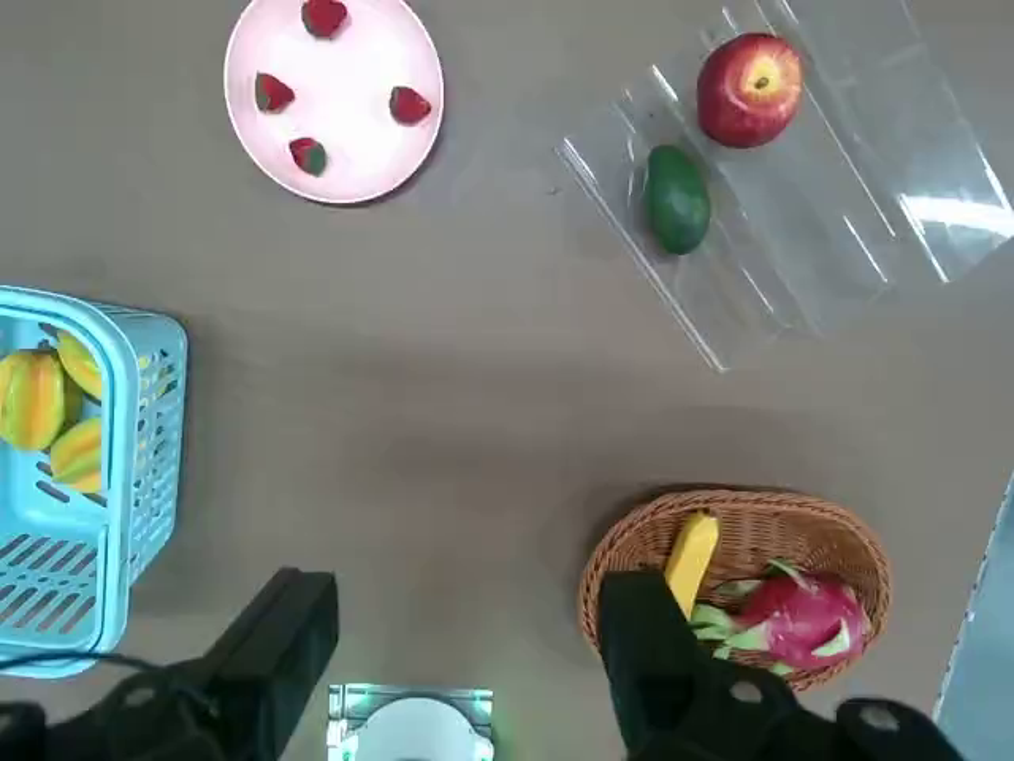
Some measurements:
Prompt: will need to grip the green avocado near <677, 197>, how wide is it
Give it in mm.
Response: 59 mm

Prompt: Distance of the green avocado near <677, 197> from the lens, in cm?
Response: 53.7 cm

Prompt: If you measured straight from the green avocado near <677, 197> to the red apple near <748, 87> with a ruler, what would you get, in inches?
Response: 4.3 in

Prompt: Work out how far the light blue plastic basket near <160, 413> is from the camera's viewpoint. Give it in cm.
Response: 57.6 cm

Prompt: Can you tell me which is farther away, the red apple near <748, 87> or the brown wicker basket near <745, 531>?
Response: The brown wicker basket

